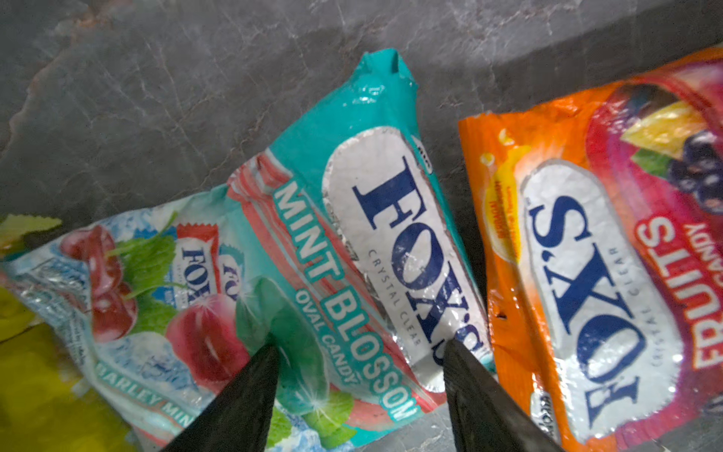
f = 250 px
Would the orange snack packet at (596, 171) mostly fit inside a crop of the image's left half?
no

Which half of the photo, left or right, would you crop off to keep the orange snack packet at (596, 171)?
left

